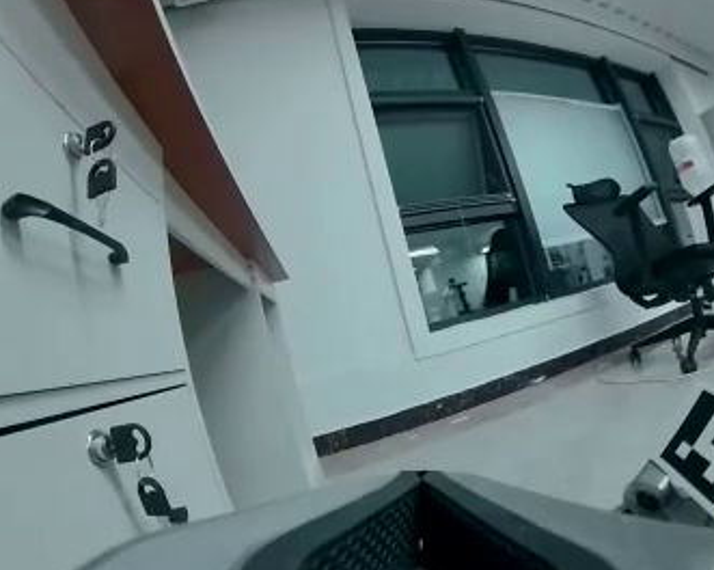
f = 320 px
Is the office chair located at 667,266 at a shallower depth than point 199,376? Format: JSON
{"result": false}
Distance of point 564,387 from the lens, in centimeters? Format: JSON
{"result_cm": 125.1}
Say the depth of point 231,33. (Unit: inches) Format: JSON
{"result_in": 66.9}
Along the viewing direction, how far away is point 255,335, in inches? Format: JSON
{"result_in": 32.1}
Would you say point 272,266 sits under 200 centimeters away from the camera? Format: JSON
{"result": true}
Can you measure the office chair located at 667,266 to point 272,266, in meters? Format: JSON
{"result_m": 1.466}
